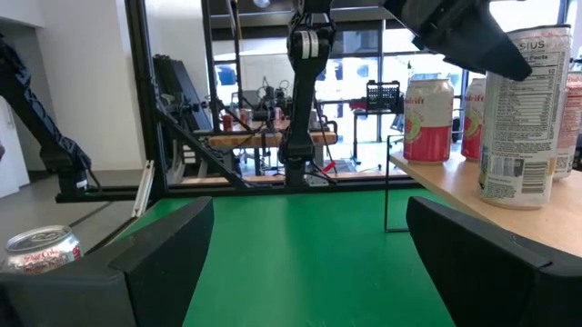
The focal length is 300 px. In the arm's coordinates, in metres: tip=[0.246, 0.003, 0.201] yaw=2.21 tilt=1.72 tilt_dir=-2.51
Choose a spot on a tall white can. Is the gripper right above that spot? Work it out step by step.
Tall white can: pixel (524, 104)
Where the gripper would land: below the picture
Error right in the picture ≈ 0.187 m
Error up in the picture ≈ 0.148 m
Picture right, in the arm's axes = (cos(yaw), sin(yaw)) = (cos(2.21), sin(2.21)) = (-0.597, 0.803)
Picture up, in the arm's axes = (-sin(yaw), cos(yaw)) = (-0.803, -0.597)
Move = error right × picture right + error up × picture up = 0.187 × (-0.597, 0.803) + 0.148 × (-0.803, -0.597) = (-0.230, 0.062) m
Goal = tip + move = (0.246, 0.003) + (-0.230, 0.062) = (0.016, 0.065) m
Length of the move = √((-0.230)² + 0.062²) = 0.238 m
Lined up (within 0.02 m)? 0.238 ≥ 0.02, so no
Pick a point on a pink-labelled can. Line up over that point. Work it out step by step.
Pink-labelled can: pixel (573, 108)
Where the gripper would land: below the picture
Error right in the picture ≈ 0.290 m
Error up in the picture ≈ 0.213 m
Picture right, in the arm's axes = (cos(yaw), sin(yaw)) = (cos(2.21), sin(2.21)) = (-0.597, 0.803)
Picture up, in the arm's axes = (-sin(yaw), cos(yaw)) = (-0.803, -0.597)
Move = error right × picture right + error up × picture up = 0.290 × (-0.597, 0.803) + 0.213 × (-0.803, -0.597) = (-0.344, 0.106) m
Goal = tip + move = (0.246, 0.003) + (-0.344, 0.106) = (-0.098, 0.109) m
Length of the move = √((-0.344)² + 0.106²) = 0.360 m
Already lined up (within 0.02 m)? 0.360 ≥ 0.02, so no
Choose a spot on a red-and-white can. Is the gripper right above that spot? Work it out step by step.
Red-and-white can: pixel (431, 92)
Where the gripper would land: below the picture
Error right in the picture ≈ 0.190 m
Error up in the picture ≈ 0.324 m
Picture right, in the arm's axes = (cos(yaw), sin(yaw)) = (cos(2.21), sin(2.21)) = (-0.597, 0.803)
Picture up, in the arm's axes = (-sin(yaw), cos(yaw)) = (-0.803, -0.597)
Move = error right × picture right + error up × picture up = 0.190 × (-0.597, 0.803) + 0.324 × (-0.803, -0.597) = (-0.374, -0.041) m
Goal = tip + move = (0.246, 0.003) + (-0.374, -0.041) = (-0.128, -0.038) m
Length of the move = √((-0.374)² + (-0.041)²) = 0.376 m
Lined up (within 0.02 m)? 0.376 ≥ 0.02, so no
